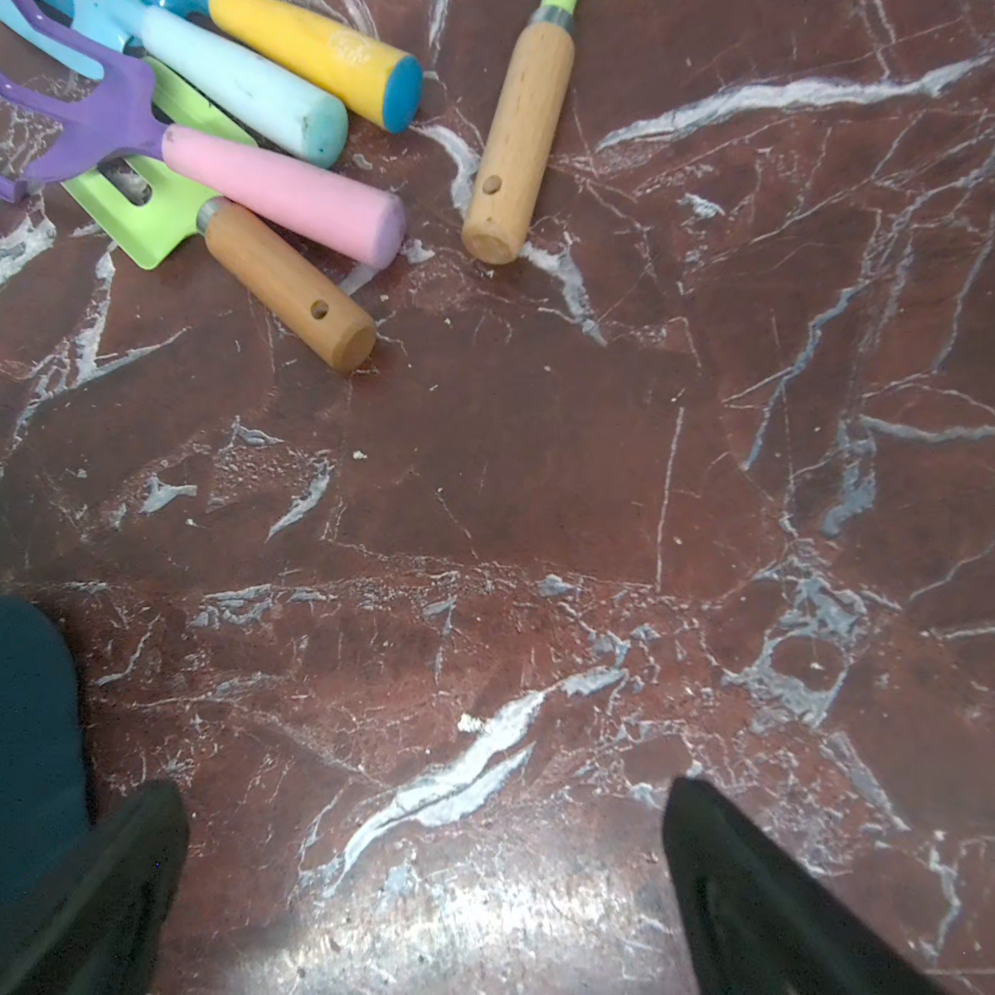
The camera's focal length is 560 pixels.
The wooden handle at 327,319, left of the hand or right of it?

Compared with the jaws, the wooden handle at 327,319 is off to the left.

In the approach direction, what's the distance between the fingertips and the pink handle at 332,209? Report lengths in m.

Depth-wise, along the approach, the pink handle at 332,209 lies in front of the fingers by 0.169 m.

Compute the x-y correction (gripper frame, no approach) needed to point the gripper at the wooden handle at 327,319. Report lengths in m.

The in-plane displacement from the gripper axis to the wooden handle at 327,319 amounts to 0.035 m left and 0.049 m up.

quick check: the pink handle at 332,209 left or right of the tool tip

The pink handle at 332,209 is positioned to the gripper's left.

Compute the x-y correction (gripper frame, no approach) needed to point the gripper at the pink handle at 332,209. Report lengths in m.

In the gripper's frame, pointing the fingers straight at the pink handle at 332,209 calls for a shift of 0.035 m left and 0.082 m up.

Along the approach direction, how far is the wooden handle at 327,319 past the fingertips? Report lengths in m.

Measured along the approach axis, the fingertips are short of the wooden handle at 327,319 by 0.143 m.

